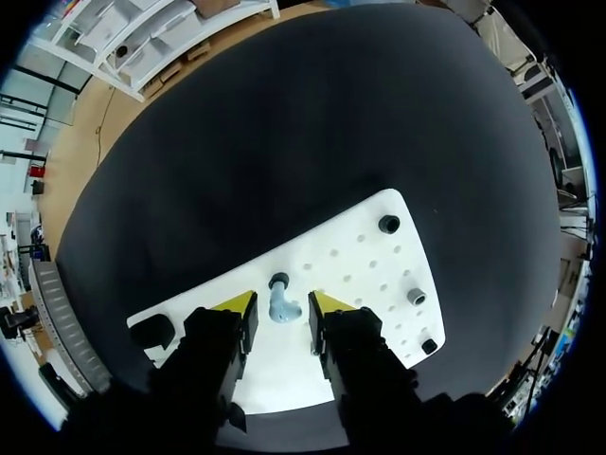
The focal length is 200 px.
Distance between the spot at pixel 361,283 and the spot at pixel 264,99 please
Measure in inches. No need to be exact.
Straight line: 6 inches.

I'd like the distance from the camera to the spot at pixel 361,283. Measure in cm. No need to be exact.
It's about 13 centimeters away.

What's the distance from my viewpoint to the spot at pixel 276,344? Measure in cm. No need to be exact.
Roughly 13 centimeters from the viewpoint.

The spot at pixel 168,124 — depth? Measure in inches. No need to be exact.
I'd estimate 6 inches.

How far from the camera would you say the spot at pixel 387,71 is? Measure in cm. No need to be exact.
Approximately 12 centimeters.

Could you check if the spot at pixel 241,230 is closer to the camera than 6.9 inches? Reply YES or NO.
YES

